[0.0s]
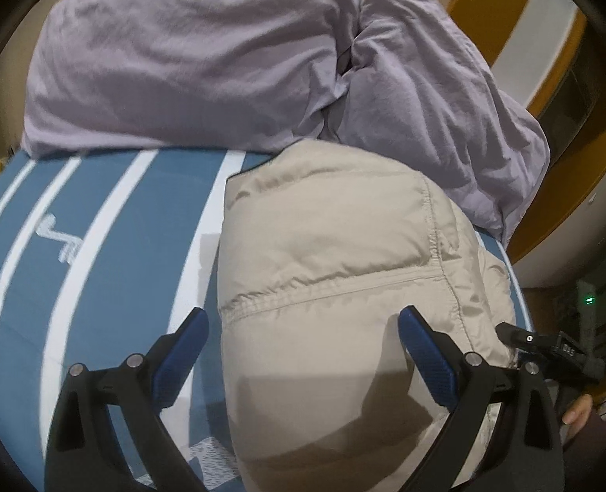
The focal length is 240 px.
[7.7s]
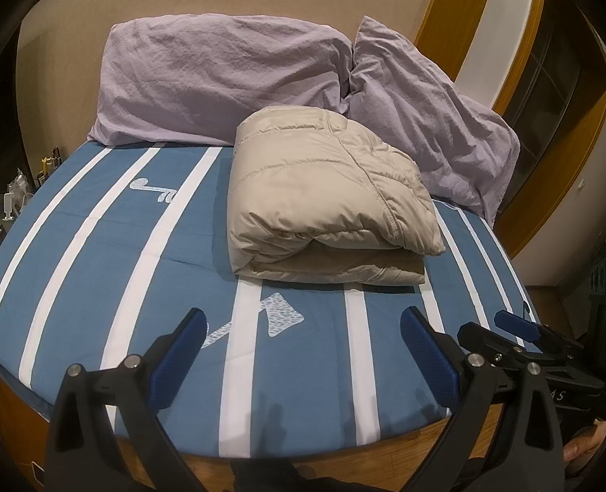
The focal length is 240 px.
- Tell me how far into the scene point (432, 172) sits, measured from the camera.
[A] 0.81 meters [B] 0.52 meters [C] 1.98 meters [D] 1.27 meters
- B
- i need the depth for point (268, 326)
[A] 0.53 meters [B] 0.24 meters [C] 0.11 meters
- B
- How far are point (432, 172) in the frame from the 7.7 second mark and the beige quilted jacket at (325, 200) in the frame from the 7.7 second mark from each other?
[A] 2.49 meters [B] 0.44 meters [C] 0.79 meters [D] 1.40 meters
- B
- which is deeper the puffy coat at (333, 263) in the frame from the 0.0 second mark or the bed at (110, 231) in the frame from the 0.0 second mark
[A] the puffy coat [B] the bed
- B
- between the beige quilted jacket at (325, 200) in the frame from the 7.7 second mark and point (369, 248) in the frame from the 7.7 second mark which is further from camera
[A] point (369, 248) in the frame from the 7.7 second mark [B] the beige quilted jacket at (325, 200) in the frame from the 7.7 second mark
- A
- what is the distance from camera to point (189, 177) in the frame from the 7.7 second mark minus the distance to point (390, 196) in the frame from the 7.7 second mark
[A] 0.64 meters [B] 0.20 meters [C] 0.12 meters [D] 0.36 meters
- C
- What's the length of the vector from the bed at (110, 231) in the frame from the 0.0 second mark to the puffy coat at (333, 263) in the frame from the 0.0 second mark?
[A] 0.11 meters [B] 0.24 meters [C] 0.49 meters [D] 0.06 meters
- B
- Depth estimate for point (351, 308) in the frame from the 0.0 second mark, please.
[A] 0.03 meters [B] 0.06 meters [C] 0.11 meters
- C
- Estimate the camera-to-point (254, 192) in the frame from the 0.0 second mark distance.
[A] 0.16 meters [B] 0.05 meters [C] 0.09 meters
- A
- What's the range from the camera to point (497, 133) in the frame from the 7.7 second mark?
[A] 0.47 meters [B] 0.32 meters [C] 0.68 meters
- A
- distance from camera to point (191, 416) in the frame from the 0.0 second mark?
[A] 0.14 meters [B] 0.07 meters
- A
